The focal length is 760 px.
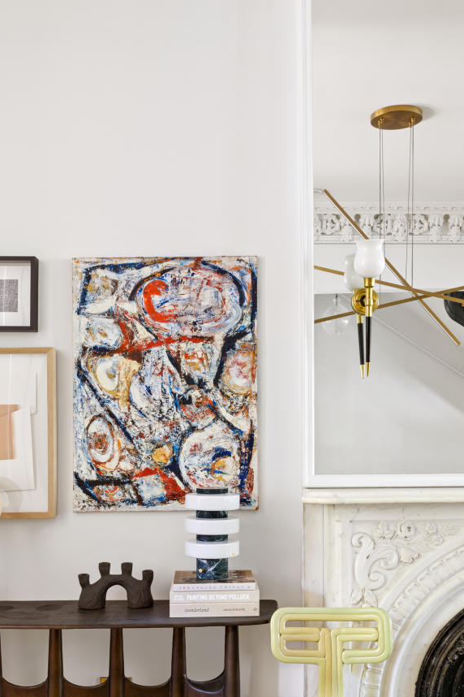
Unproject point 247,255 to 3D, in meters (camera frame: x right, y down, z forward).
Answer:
(0.05, -0.32, 2.73)

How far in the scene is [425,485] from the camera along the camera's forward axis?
2.52 meters

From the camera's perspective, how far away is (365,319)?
104 inches

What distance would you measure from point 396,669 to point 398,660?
0.03 m

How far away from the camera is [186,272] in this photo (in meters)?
2.70

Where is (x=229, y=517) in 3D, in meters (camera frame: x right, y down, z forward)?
(-0.01, 0.58, 2.58)

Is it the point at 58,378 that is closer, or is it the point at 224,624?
the point at 224,624

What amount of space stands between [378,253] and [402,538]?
37.5 inches

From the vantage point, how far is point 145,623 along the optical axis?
7.30 feet

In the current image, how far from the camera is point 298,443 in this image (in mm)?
2651

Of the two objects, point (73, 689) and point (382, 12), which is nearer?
point (73, 689)

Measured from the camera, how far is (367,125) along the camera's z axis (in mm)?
2718

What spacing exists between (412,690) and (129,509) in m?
1.12

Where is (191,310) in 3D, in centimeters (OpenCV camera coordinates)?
(-14, -13, 268)

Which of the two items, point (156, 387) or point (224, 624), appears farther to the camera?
point (156, 387)

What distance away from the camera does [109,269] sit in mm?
2694

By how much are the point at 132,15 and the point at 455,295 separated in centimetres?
150

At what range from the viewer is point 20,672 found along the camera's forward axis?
2555mm

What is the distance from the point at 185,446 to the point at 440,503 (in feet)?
2.87

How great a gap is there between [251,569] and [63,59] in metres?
1.91

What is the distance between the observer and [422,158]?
2.69 metres
